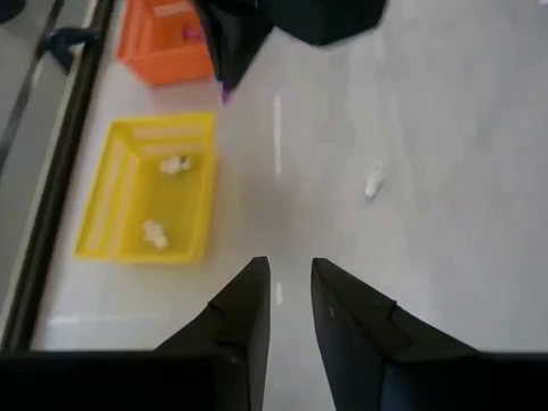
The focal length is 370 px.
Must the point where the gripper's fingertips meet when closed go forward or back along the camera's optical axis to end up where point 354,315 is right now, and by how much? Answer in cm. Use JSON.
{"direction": "back", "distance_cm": 3.8}

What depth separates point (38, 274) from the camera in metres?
0.36

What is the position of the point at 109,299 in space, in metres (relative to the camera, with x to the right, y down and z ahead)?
(-0.160, 0.092, 0.350)

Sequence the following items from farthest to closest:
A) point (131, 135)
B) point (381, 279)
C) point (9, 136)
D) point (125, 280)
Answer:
point (9, 136) → point (131, 135) → point (125, 280) → point (381, 279)

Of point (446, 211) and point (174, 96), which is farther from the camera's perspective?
point (174, 96)

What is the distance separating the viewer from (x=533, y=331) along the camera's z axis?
29.0cm

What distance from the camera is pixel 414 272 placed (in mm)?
322

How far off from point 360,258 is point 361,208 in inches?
1.96

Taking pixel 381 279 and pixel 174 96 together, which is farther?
pixel 174 96

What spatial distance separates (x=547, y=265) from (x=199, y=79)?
409mm

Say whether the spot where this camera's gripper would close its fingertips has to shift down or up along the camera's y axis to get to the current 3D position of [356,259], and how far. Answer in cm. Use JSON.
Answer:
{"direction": "down", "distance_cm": 2.8}

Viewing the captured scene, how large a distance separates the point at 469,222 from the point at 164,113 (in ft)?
1.15

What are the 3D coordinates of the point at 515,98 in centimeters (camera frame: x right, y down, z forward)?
(24.5, -10.8, 38.4)

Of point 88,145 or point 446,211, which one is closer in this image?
point 446,211

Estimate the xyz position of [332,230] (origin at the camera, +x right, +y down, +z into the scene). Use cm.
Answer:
(5.5, 2.3, 35.0)

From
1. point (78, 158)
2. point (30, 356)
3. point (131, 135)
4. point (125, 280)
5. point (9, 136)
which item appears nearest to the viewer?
point (30, 356)

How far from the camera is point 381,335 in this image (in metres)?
0.06

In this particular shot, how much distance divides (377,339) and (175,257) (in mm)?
257

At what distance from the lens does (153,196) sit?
1.277ft

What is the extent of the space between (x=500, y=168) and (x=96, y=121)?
45.4cm

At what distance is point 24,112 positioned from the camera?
1.79 meters

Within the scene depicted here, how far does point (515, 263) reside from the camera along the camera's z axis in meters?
0.32

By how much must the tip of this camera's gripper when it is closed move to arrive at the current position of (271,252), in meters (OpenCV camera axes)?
(-0.008, 0.024, 0.239)

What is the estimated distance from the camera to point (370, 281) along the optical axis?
0.32 meters

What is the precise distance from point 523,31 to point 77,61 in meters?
0.56

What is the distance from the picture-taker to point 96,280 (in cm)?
36.1

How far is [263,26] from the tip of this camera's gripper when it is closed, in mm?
195
